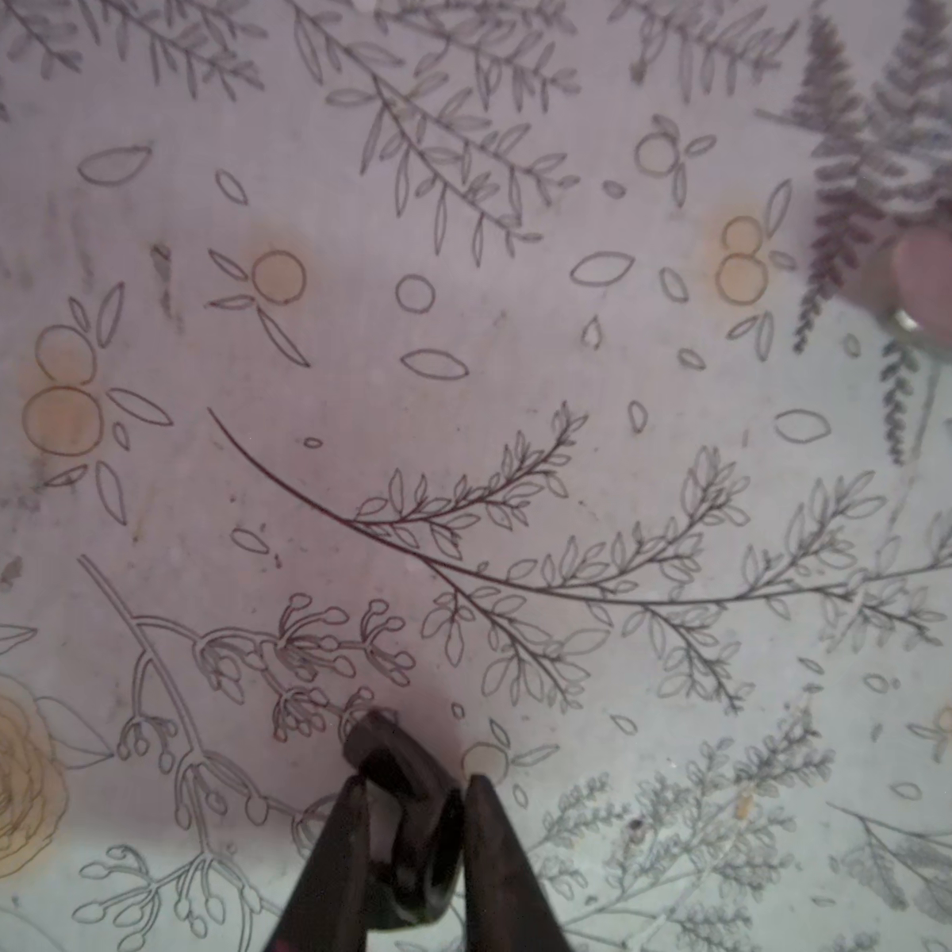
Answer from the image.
The three-part move needed to put the fingertips on the black nut at (x=410, y=842) is 0.1cm left, 0.1cm down and 0.5cm back.
